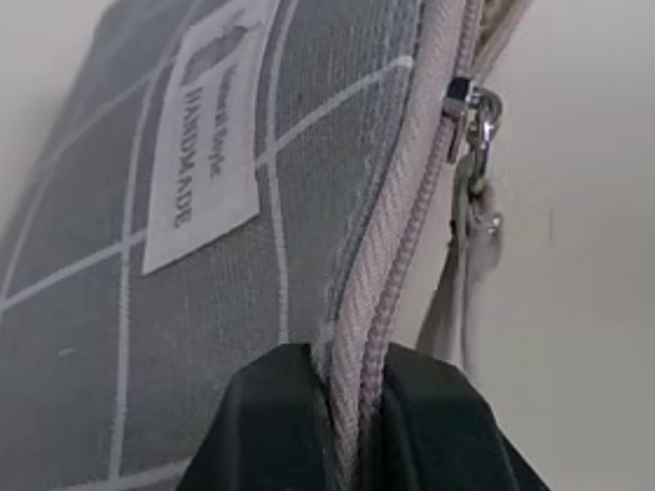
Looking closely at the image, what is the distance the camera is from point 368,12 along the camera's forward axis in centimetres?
12.8

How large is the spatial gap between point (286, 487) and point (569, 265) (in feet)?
0.441

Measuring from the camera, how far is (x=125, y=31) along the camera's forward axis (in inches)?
8.21

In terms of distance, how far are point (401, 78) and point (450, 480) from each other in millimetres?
57

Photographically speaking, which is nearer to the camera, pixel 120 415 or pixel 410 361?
pixel 410 361

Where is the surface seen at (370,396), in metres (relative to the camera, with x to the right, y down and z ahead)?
(0.004, 0.013, 0.081)

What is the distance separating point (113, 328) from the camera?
13.7cm

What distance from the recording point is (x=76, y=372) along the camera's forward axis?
0.452 ft

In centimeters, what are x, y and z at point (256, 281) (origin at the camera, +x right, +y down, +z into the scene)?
(-0.9, 0.5, 11.7)

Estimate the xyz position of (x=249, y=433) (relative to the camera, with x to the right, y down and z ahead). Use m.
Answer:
(-0.006, 0.015, 0.071)

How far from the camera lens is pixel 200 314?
123 millimetres

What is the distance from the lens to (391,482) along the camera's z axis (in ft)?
0.244

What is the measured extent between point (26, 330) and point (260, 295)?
63 millimetres

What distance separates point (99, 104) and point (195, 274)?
0.079 m

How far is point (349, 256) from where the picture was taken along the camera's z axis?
0.311ft

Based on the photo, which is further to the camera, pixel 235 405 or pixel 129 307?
pixel 129 307

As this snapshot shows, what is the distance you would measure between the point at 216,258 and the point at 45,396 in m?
0.039

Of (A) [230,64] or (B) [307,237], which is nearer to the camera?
(B) [307,237]

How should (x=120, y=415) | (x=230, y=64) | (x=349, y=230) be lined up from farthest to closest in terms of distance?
(x=230, y=64) > (x=120, y=415) > (x=349, y=230)

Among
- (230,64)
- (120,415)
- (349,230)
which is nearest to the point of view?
(349,230)

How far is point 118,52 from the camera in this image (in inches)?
8.03

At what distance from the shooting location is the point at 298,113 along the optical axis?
0.420 feet

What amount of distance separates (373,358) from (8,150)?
0.186 m
